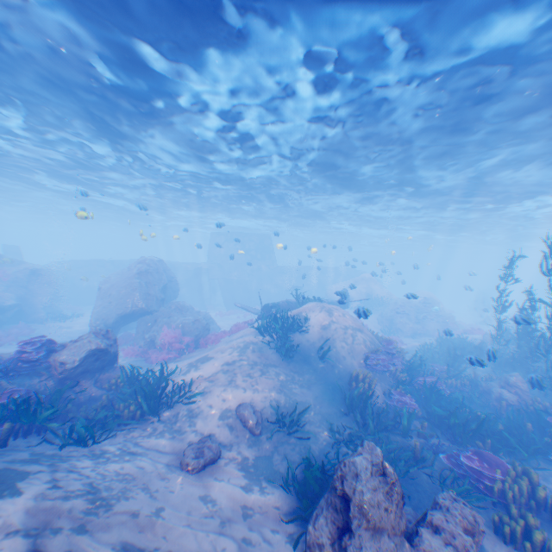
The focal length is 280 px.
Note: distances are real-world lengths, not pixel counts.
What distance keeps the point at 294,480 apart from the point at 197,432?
3227mm

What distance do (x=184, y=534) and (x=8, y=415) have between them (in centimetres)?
508

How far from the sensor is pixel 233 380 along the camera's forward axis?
33.8ft

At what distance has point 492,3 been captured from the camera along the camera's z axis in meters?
7.11

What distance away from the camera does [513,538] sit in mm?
5762

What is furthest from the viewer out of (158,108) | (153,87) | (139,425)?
(158,108)

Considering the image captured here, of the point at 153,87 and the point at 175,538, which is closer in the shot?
the point at 175,538

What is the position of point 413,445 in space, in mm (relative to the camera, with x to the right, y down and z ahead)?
(4163, 5128, 8352)

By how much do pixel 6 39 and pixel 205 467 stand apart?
14964 millimetres

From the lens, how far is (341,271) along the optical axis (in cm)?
4356

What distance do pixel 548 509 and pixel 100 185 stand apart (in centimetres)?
3454

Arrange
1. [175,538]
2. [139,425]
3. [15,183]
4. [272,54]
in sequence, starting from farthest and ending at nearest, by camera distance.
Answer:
[15,183], [272,54], [139,425], [175,538]

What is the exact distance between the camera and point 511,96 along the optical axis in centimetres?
1056

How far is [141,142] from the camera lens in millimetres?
16688

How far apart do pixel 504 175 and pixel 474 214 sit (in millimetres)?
12341

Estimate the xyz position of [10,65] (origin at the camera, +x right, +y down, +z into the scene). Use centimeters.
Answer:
(-1019, -807, 1060)

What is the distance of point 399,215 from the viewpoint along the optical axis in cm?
3170

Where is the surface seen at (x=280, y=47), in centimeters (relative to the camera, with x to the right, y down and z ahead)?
(15, -740, 891)

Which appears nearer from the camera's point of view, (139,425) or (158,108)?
(139,425)

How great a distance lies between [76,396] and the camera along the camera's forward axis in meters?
9.52

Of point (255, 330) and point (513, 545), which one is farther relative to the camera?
point (255, 330)

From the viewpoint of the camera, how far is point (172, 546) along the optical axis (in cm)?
452

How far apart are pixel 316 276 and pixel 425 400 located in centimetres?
3025
